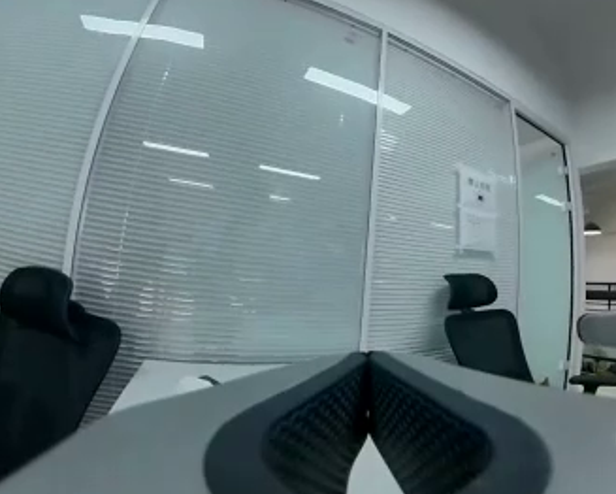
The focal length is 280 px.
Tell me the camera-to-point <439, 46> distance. 138 cm
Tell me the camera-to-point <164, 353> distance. 94 cm
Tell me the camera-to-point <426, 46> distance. 130 cm
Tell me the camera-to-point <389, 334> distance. 118 cm
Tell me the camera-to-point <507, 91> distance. 158 cm
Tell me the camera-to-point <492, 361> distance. 102 cm
